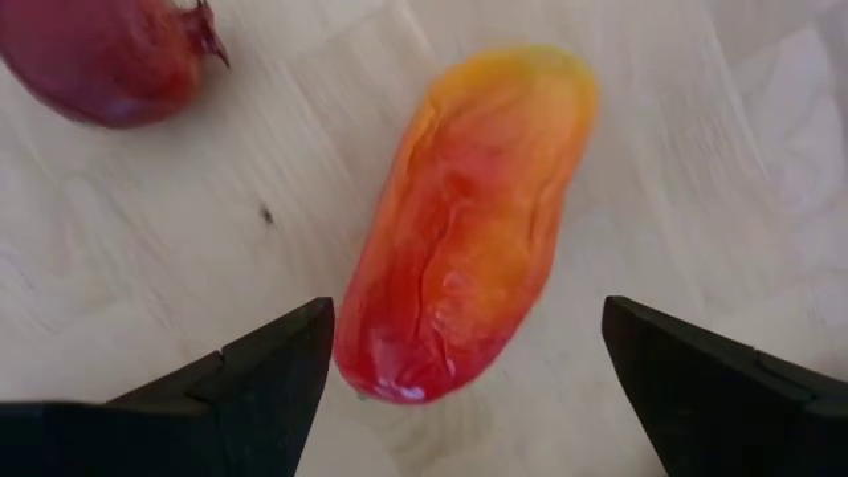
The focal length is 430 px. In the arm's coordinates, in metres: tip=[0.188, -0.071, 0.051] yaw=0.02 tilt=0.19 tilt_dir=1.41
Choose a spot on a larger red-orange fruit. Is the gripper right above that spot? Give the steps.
Larger red-orange fruit: at (463, 225)
Where the gripper would land: (459, 292)
Error right in the image: about 0.000 m
Error up in the image: about 0.020 m
Image right, in the arm's axes = (cos(yaw), sin(yaw)) = (cos(0.02), sin(0.02)) = (1.000, 0.020)
Image up, in the arm's axes = (-sin(yaw), cos(yaw)) = (-0.020, 1.000)
Move = error right * image right + error up * image up = 0.000 * (1.000, 0.020) + 0.020 * (-0.020, 1.000) = (0.000, 0.020) m
Target = tip + move = (0.188, -0.071) + (0.000, 0.020) = (0.188, -0.051) m
Length of the move = sqrt(0.000^2 + 0.020^2) = 0.02000 m
Lined up (within 0.02 m)? 0.02000 >= 0.02, so no
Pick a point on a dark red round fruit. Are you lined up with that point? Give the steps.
Dark red round fruit: at (114, 60)
Where the gripper would land: (459, 292)
Error right in the image: about -0.095 m
Error up in the image: about 0.065 m
Image right, in the arm's axes = (cos(yaw), sin(yaw)) = (cos(0.02), sin(0.02)) = (1.000, 0.020)
Image up, in the arm's axes = (-sin(yaw), cos(yaw)) = (-0.020, 1.000)
Move = error right * image right + error up * image up = -0.095 * (1.000, 0.020) + 0.065 * (-0.020, 1.000) = (-0.096, 0.063) m
Target = tip + move = (0.188, -0.071) + (-0.096, 0.063) = (0.092, -0.008) m
Length of the move = sqrt((-0.096)^2 + 0.063^2) = 0.115 m
Lined up (within 0.02 m)? 0.115 >= 0.02, so no
